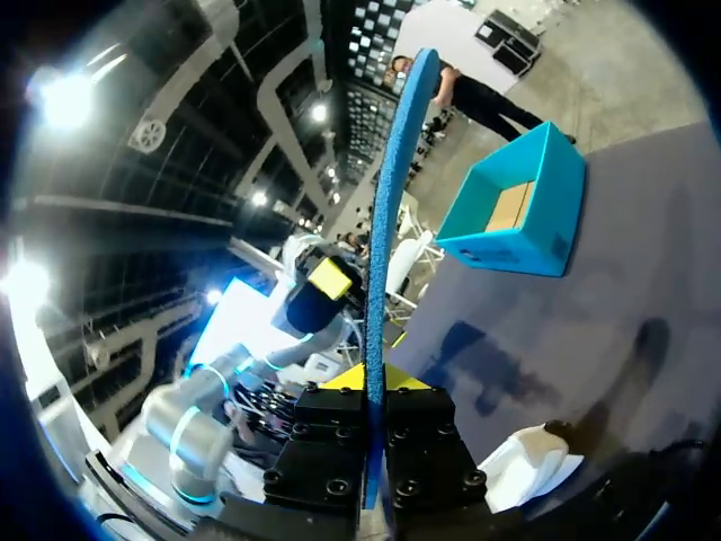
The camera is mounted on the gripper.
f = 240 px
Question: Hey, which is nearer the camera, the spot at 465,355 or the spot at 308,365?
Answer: The nearer one is the spot at 465,355.

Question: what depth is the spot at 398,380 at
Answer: The depth is 0.093 metres.

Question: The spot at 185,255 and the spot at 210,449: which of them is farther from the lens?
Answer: I think the spot at 185,255.

